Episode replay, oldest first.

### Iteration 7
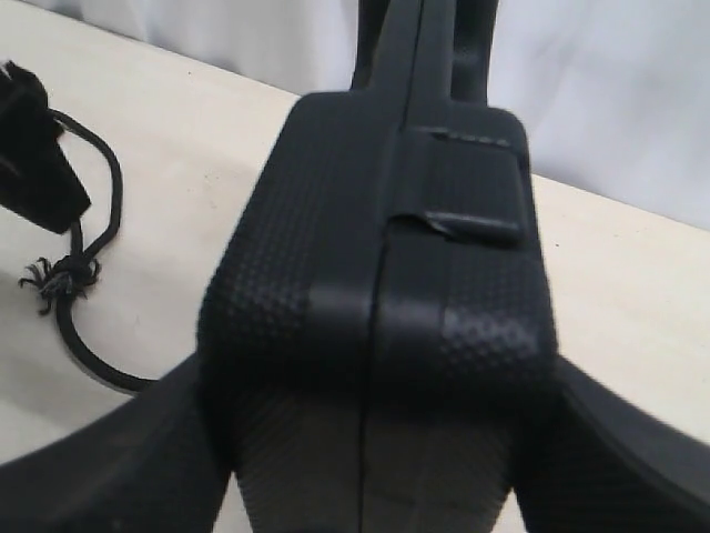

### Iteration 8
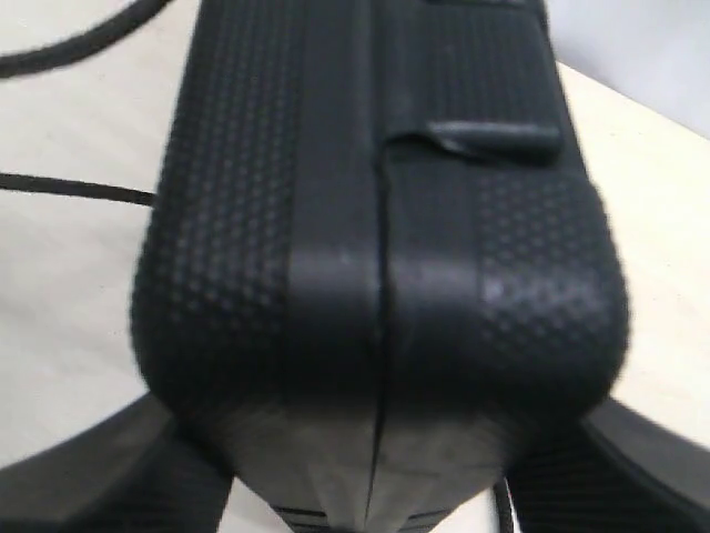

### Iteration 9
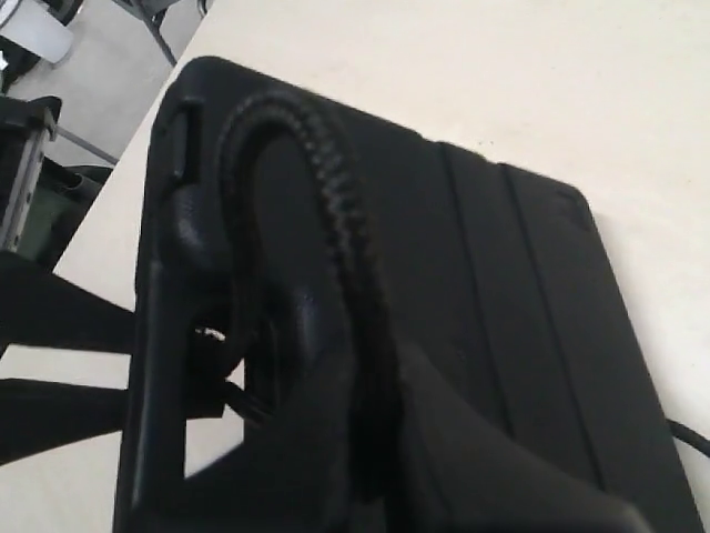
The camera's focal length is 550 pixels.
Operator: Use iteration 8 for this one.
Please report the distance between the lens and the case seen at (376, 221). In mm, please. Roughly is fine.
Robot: 59
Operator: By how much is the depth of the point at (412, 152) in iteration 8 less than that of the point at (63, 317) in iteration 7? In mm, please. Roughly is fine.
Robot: 262
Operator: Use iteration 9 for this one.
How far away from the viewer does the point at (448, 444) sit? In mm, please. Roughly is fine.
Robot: 72
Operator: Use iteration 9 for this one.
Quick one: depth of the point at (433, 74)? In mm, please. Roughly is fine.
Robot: 426
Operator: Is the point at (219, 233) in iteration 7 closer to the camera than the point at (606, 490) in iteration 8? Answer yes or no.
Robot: No.
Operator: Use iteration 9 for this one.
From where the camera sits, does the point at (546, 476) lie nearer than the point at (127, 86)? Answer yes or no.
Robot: Yes.
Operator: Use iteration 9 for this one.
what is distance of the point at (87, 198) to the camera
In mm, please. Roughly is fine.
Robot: 1204
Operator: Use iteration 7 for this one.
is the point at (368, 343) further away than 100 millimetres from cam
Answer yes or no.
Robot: No.
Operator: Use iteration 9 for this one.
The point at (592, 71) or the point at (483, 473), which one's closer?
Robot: point at (483, 473)
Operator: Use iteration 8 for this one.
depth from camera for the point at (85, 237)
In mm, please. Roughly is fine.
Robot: 297
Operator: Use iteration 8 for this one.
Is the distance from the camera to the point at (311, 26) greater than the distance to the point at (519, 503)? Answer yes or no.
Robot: No.
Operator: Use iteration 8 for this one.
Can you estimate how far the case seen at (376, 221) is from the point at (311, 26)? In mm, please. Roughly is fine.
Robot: 29
